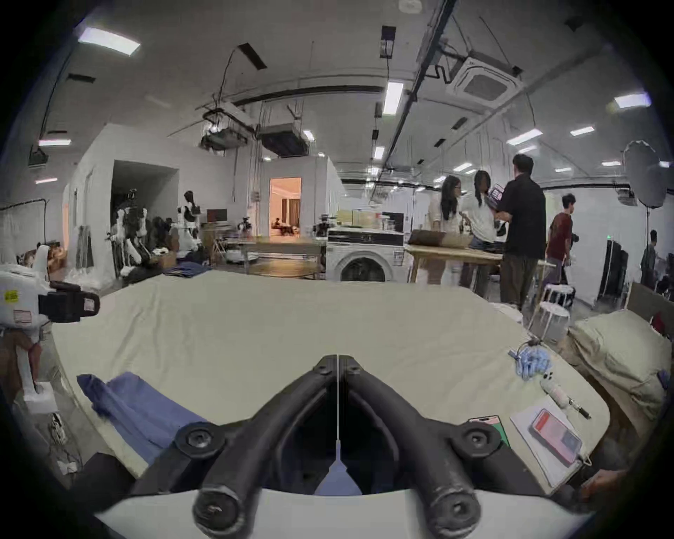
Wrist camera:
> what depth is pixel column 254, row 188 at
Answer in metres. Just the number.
5.828
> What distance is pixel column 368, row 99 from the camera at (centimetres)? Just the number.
496.7
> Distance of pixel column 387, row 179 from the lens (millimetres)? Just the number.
7792
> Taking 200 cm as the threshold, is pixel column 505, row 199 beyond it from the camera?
no
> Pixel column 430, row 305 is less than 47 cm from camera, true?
no
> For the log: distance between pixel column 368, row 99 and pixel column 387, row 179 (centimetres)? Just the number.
351.3
